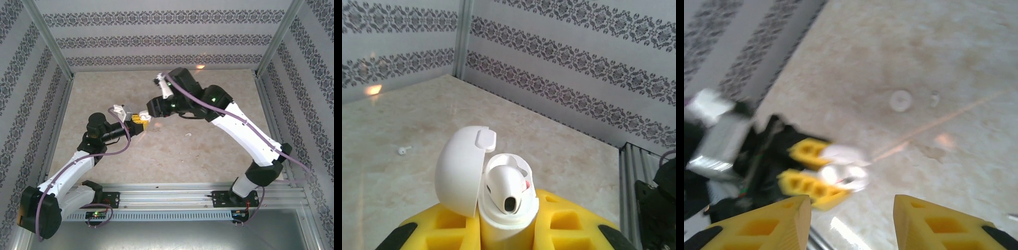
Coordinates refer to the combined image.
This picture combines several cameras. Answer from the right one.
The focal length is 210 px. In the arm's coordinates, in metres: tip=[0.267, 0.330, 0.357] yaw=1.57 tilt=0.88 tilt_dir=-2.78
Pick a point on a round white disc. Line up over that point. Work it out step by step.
Round white disc: at (900, 99)
Spot straight below the gripper: (922, 202)
Gap right in the image ≈ -0.018 m
Gap up in the image ≈ 0.213 m
Image right, in the arm's axes = (cos(yaw), sin(yaw)) = (cos(1.57), sin(1.57)) = (0.001, 1.000)
Image up, in the arm's axes = (-sin(yaw), cos(yaw)) = (-1.000, 0.001)
Move = gap right · image right + gap up · image up = -0.018 · (0.001, 1.000) + 0.213 · (-1.000, 0.001) = (-0.213, -0.018) m
Goal = tip + move = (0.267, 0.330) + (-0.213, -0.018) = (0.054, 0.312) m
Length of the move = √((-0.213)² + (-0.018)²) = 0.214 m
Already lined up (within 0.02 m)? 0.214 ≥ 0.02, so no
